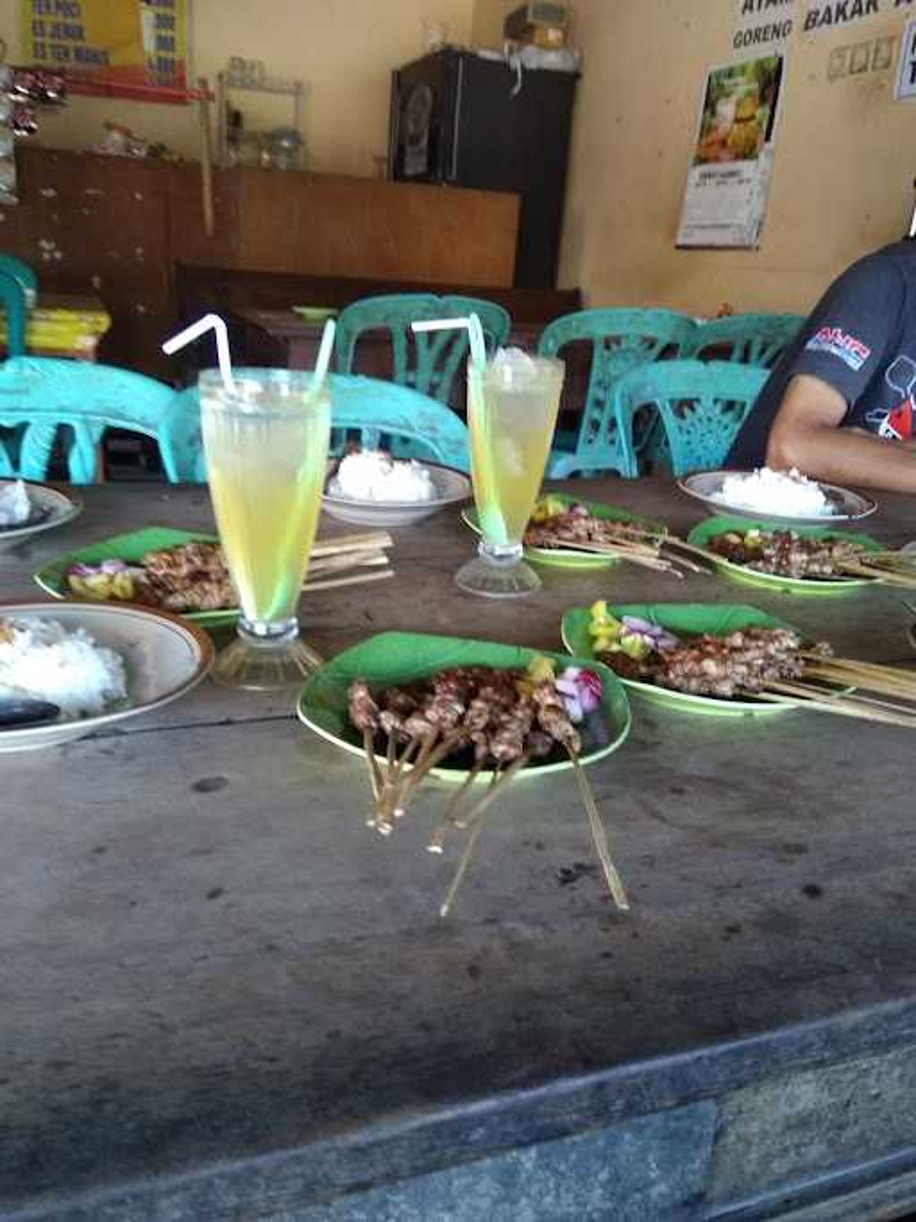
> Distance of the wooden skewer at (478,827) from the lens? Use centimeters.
About 83.1 cm from the camera.
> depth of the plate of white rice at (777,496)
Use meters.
That's 1.438 m.
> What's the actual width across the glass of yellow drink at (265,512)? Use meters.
Just about 0.065 m.
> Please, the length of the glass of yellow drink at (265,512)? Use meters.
Roughly 0.200 m at its longest.
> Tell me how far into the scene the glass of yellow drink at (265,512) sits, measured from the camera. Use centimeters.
Roughly 95.4 cm from the viewpoint.
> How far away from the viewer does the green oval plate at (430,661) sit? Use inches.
38.3 in from the camera.
